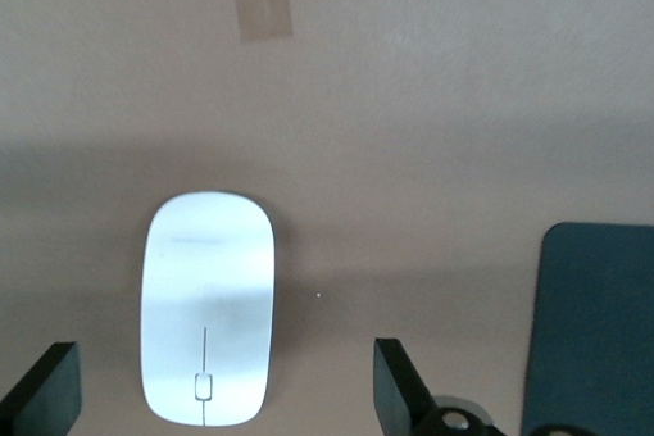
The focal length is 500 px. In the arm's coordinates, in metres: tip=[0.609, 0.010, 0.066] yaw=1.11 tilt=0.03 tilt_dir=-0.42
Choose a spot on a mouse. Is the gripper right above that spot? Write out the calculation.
Mouse: at (209, 305)
Going straight down, the gripper lands at: (237, 285)
Error right in the picture ~ -0.013 m
Error up in the picture ~ -0.008 m
Picture right, in the arm's axes = (cos(yaw), sin(yaw)) = (cos(1.11), sin(1.11)) = (0.445, 0.896)
Picture up, in the arm's axes = (-sin(yaw), cos(yaw)) = (-0.896, 0.445)
Move = error right * picture right + error up * picture up = -0.013 * (0.445, 0.896) + (-0.008) * (-0.896, 0.445) = (0.001, -0.015) m
Target = tip + move = (0.609, 0.010) + (0.001, -0.015) = (0.610, -0.005) m
Distance to move = sqrt(0.001**2 + (-0.015)**2) = 0.015 m
Lined up (within 0.02 m)? 0.015 < 0.02, so yes
